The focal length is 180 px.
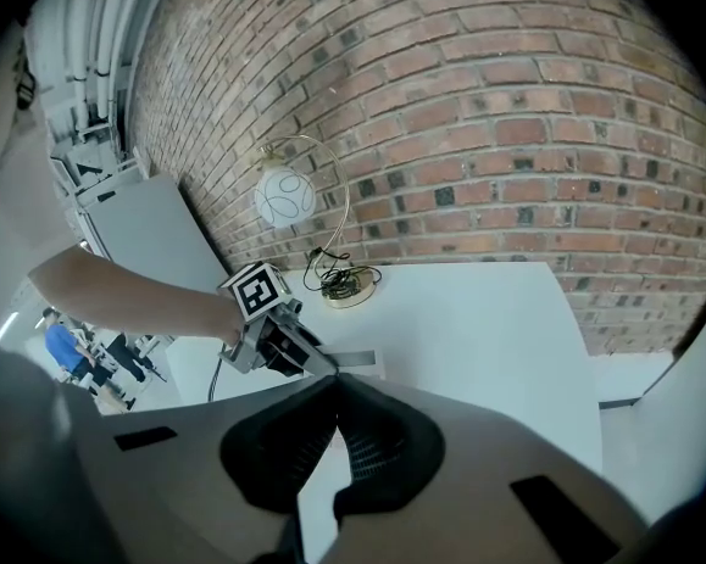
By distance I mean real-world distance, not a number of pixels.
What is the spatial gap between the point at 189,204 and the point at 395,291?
4.341 ft

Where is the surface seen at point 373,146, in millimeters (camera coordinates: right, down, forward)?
(52, -314, 373)

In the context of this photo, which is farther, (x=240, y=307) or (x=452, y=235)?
(x=452, y=235)

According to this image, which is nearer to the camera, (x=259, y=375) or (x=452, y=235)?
(x=259, y=375)

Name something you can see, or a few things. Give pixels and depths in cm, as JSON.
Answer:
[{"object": "calculator", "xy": [361, 359], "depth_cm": 26.1}]

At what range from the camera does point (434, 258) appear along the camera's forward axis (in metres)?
0.483

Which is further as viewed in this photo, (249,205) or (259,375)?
(249,205)

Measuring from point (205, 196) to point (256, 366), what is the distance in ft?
3.292

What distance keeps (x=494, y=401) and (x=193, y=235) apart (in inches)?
52.63

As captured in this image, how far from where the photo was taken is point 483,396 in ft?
0.658

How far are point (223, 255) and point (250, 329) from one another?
110.4cm

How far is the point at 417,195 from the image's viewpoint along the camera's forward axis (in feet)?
1.327

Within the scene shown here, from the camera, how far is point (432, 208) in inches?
16.10

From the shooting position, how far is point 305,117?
37.6 centimetres

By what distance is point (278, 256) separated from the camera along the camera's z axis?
2.562 ft

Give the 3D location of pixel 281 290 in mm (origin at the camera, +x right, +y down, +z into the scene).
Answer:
(-98, 12, 241)

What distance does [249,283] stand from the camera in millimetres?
245

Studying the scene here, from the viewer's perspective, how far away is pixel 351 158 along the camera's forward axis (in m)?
0.410
